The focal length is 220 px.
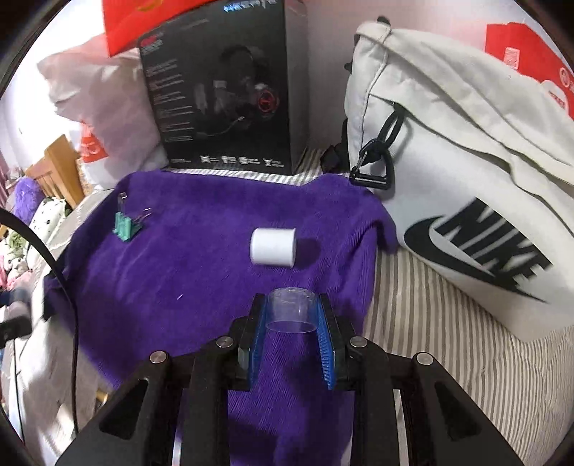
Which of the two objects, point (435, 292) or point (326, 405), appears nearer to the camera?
point (326, 405)

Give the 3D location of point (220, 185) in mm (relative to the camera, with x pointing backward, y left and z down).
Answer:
(-212, 73, -59)

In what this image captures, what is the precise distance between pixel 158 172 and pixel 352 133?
0.23 meters

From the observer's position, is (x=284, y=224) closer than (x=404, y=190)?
No

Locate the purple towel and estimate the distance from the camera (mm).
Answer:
(200, 286), 169 mm

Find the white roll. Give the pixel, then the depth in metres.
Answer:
(273,247), 0.162 metres

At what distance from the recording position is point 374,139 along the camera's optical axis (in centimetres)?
13.0

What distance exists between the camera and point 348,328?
0.10 m

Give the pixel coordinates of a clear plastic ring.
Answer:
(291,310)

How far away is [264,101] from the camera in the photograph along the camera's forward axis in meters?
0.20

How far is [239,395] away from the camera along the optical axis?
0.12 m

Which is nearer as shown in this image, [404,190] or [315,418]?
[315,418]

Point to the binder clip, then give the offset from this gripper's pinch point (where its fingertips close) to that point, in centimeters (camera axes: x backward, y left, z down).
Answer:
[126,226], offset (-7.3, 19.2, -5.7)

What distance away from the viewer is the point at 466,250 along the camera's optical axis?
4.77 inches

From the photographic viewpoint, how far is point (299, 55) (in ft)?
0.60

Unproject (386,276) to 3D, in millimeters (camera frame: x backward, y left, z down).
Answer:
(-175, -81, 27)

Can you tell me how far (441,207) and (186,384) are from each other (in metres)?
0.17

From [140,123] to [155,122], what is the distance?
0.03 metres

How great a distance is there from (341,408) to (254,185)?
195 mm

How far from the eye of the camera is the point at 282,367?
0.13m

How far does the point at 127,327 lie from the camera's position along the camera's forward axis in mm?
142
